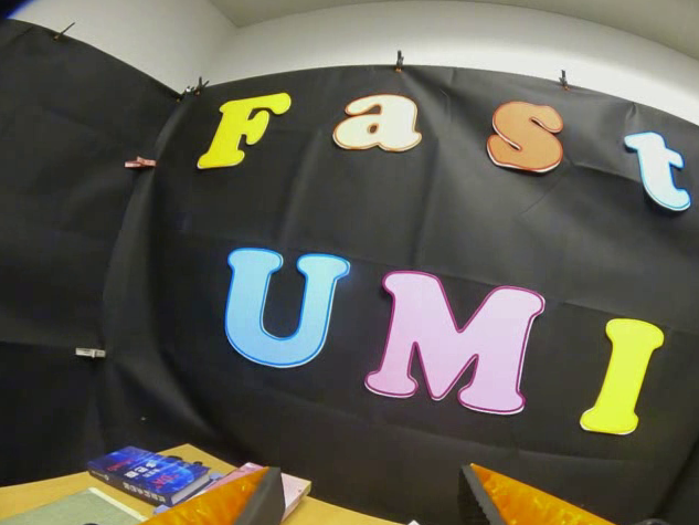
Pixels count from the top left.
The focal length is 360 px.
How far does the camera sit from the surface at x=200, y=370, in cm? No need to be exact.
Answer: The surface at x=200, y=370 sits 92 cm from the camera.
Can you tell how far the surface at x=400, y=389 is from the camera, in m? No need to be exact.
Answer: Seen from the camera, the surface at x=400, y=389 lies at a depth of 0.74 m.
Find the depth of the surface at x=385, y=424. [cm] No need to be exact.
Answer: In this image, the depth of the surface at x=385, y=424 is roughly 73 cm.
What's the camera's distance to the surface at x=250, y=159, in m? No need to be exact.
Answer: Looking through the camera, the surface at x=250, y=159 is about 1.05 m away.
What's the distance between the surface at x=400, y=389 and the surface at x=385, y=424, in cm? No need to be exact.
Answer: The real-world distance between the surface at x=400, y=389 and the surface at x=385, y=424 is approximately 10 cm.
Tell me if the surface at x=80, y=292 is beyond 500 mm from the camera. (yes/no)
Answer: Yes.
